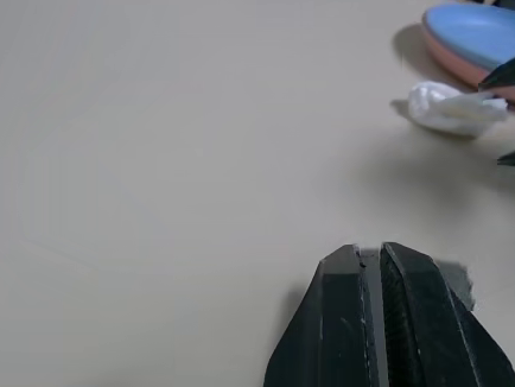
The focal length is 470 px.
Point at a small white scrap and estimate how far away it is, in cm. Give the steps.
Location: (438, 106)
Opposite edges: (409, 101), (503, 120)
Span in pixels = sqrt((503 - 409)^2 + (120 - 101)^2) = 96 px
Physical span: about 6.7 cm
Distance = focal length * physical span / span in pixels = 470 * 6.7 / 96 = 32.8 cm
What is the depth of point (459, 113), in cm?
32.7
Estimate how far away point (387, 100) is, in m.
0.351
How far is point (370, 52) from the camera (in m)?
0.415
